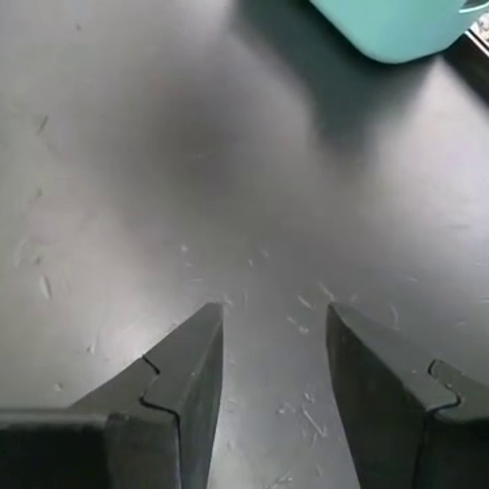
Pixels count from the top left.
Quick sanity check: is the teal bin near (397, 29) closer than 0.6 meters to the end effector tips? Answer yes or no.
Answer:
Yes.
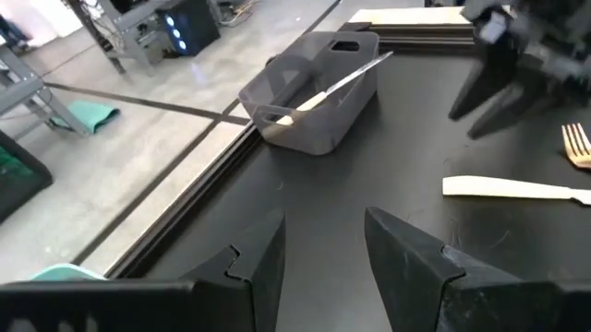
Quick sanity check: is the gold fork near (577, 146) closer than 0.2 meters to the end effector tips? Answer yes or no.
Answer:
No.
